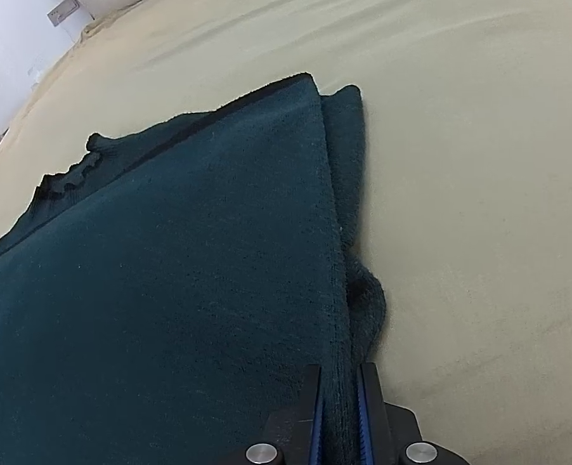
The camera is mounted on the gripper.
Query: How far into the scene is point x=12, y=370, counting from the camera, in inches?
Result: 8.4 inches
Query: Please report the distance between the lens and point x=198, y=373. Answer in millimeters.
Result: 155 millimeters
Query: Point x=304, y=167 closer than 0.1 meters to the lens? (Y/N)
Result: N
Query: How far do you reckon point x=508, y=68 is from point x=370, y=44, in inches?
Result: 4.8 inches
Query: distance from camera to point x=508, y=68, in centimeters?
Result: 21.2 centimeters
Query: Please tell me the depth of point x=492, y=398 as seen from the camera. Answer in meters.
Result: 0.111 meters
